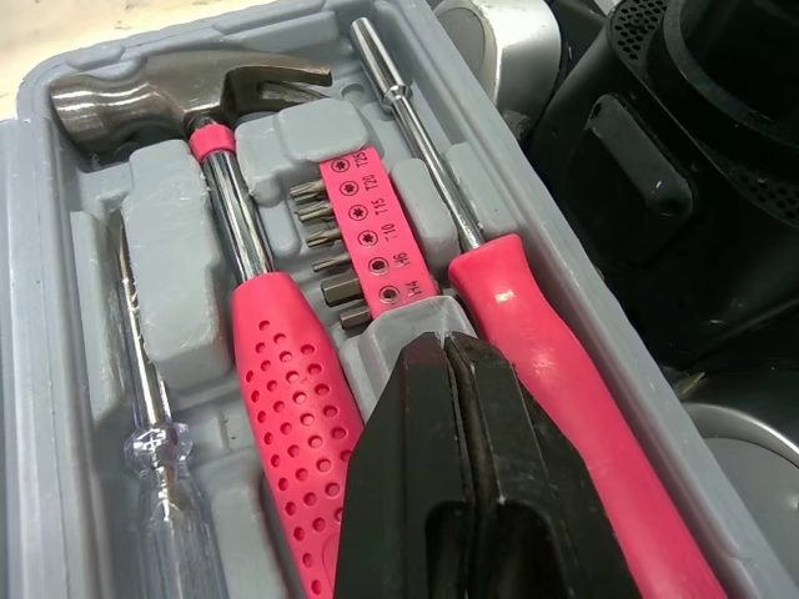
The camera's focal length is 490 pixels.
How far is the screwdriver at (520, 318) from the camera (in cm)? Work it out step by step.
Real size ≈ 1.5 cm
Edges: (486, 339), (547, 303)
Size in the image = sqrt((547 - 486)^2 + (339 - 303)^2) = 71 px
Distance = focal length * real size / size in the image = 490 * 1.5 / 71 = 10.4 cm
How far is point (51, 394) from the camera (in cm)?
9.0
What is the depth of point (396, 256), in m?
0.11
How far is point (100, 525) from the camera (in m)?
0.08
